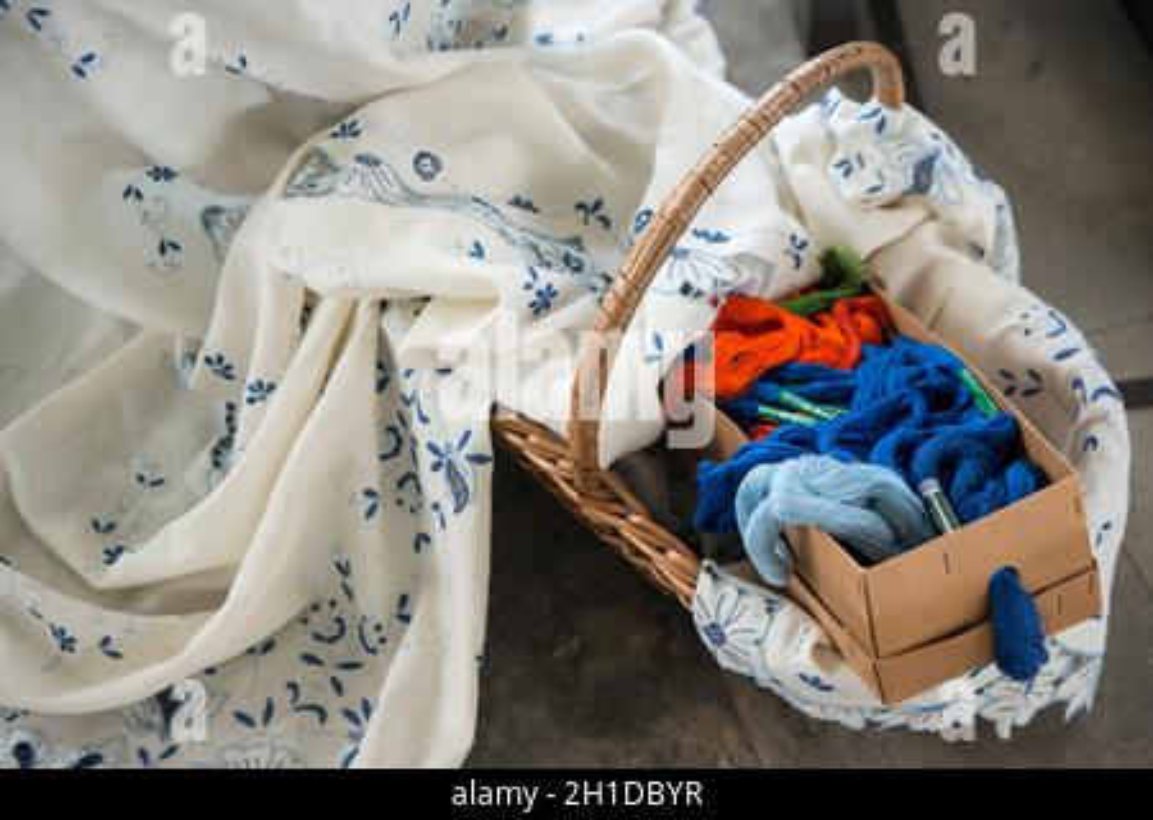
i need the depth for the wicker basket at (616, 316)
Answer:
1.132 m
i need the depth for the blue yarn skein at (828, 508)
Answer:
1.094 m
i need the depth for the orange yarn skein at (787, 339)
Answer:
1.241 m
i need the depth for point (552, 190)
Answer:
1.377 m
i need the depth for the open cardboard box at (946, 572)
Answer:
1.090 m
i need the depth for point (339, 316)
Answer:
1.315 m
